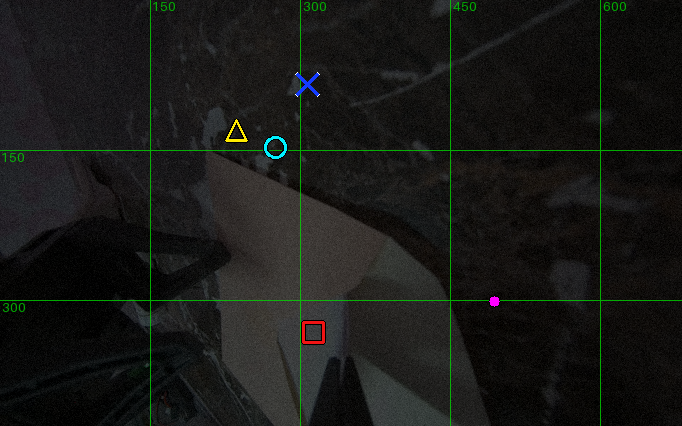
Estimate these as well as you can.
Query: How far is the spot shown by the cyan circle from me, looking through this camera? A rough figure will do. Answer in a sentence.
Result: The image puts the spot shown by the cyan circle at a depth of 10 cm.
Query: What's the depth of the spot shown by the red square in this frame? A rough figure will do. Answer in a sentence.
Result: The spot shown by the red square is at a depth of 11 cm.
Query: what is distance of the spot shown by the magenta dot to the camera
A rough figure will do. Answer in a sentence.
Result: In camera coordinates, the spot shown by the magenta dot has a depth of 7 cm.
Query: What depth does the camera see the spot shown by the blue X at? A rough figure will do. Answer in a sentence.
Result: The spot shown by the blue X appears at a camera distance of 8 cm.
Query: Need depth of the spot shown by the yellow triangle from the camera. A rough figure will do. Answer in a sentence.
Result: From the viewpoint of this photo, the spot shown by the yellow triangle is 11 cm away.
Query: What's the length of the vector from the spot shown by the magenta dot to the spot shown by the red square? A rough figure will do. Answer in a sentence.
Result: The spot shown by the red square lies at a distance from the spot shown by the magenta dot of about 8 cm.
